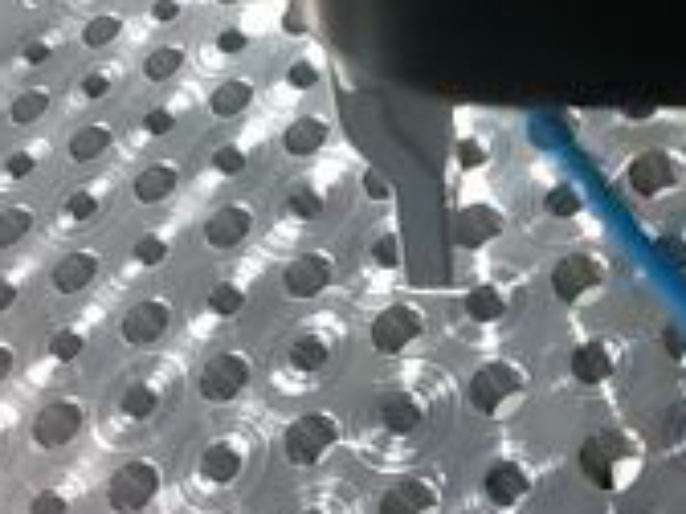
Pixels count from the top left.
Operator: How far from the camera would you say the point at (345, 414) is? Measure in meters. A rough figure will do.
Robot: Maybe 0.18 m.
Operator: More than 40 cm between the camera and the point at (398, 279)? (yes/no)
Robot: no
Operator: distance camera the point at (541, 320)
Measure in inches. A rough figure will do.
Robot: It's roughly 7 in from the lens.
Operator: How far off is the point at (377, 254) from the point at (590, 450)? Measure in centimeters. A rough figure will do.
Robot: Just about 5 cm.
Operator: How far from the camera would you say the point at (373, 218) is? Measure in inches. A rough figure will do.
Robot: Around 8 in.
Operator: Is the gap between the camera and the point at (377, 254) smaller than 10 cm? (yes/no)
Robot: no
